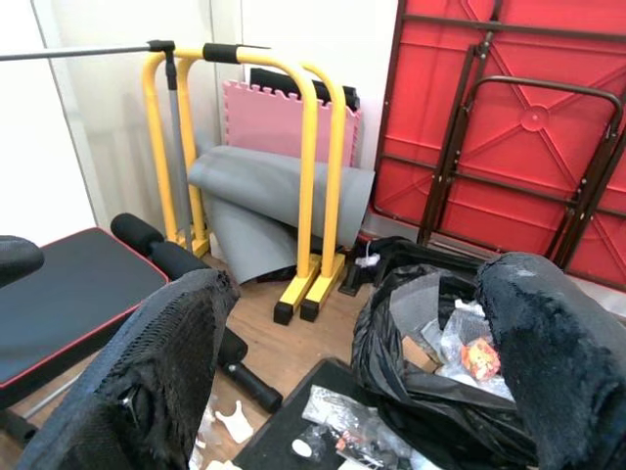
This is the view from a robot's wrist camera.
Estimate how far from the lens the surface at x=90, y=184 is. It's roughly 113.5 cm from the lens.
If I'm looking through this camera, how far away is the surface at x=468, y=23? Close to 105.3 cm.
Between the surface at x=90, y=184 and the surface at x=278, y=305, how far is it? That's roughly 64.8 cm.
Find the depth of the surface at x=283, y=92. The depth is 144.1 cm.
Measure how far the surface at x=468, y=23 and the surface at x=283, y=92 are from each other. approx 65.3 cm
Looking at this photo, what's the depth of the surface at x=298, y=73? The surface at x=298, y=73 sits about 102.7 cm away.
Give the depth of the surface at x=79, y=395 relative to the camera. Roughly 6.2 cm from the viewpoint.
